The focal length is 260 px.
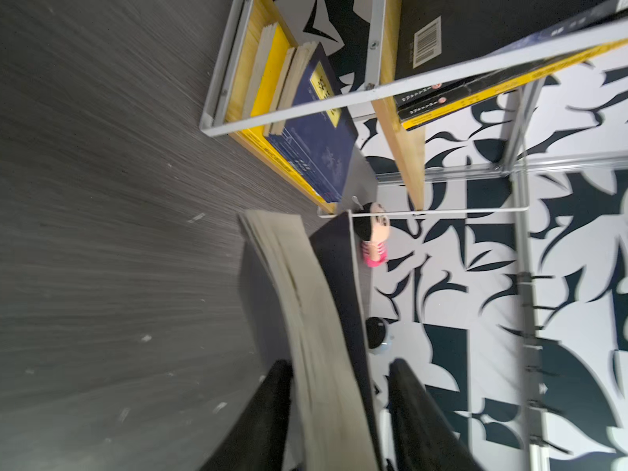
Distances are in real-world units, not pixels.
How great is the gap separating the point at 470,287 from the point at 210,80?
32.79 inches

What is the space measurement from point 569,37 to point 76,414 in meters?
0.405

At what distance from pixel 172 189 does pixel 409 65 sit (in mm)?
257

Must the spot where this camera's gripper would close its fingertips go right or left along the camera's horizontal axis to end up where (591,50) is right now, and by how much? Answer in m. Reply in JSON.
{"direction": "right", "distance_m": 0.188}

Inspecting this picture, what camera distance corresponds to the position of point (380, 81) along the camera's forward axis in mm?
197

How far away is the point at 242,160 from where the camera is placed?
1.191 ft

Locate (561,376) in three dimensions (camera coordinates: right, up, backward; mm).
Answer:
(644, -344, -637)

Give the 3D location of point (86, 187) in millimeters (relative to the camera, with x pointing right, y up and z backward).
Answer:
(-175, 36, -221)

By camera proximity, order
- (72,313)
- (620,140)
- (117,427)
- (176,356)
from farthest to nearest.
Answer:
(620,140)
(176,356)
(117,427)
(72,313)

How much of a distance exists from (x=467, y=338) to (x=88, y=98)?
923 mm

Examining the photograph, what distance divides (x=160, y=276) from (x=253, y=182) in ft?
0.542

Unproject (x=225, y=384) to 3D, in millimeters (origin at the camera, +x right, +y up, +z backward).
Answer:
(-106, -171, -344)

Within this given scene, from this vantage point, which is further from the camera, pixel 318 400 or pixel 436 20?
pixel 436 20

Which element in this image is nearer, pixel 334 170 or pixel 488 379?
pixel 334 170

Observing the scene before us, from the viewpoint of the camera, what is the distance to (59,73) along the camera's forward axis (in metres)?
0.206

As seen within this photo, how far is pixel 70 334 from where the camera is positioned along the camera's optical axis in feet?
0.712

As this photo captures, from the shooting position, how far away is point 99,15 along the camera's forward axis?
0.223 metres

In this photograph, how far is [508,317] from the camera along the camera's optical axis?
0.720 m

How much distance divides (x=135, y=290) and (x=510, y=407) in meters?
0.902

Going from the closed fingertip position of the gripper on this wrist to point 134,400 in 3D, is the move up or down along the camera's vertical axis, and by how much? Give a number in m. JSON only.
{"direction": "down", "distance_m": 0.089}

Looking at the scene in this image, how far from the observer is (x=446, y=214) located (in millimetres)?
861

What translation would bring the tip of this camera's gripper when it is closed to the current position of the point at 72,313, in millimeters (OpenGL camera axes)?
(-187, -7, -122)

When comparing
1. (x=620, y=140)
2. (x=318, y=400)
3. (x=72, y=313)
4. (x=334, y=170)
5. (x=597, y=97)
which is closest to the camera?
(x=318, y=400)

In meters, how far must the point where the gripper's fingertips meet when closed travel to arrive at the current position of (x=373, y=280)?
0.873

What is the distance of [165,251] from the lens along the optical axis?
27.6cm

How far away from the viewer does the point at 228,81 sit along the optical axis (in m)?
0.296
